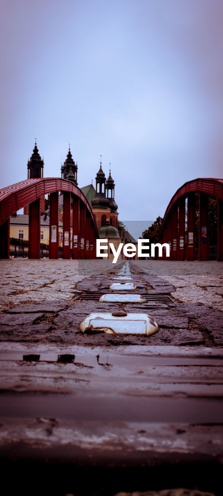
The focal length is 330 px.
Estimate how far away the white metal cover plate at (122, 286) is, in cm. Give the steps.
Opposite edges: (109, 287), (136, 286)
Actual size: about 33.1 cm
Apparent size = sqrt((136 - 109)^2 + (287 - 286)^2) = 27 px
Distance from the camera = focal length * actual size / apparent size = 330 * 33.1 / 27 = 404.6 cm
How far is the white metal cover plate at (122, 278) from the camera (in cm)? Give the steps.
Opposite edges: (113, 278), (131, 278)
Actual size: about 32.2 cm
Apparent size = 131 - 113 = 18 px
Distance from the camera = focal length * actual size / apparent size = 330 * 32.2 / 18 = 590.3 cm
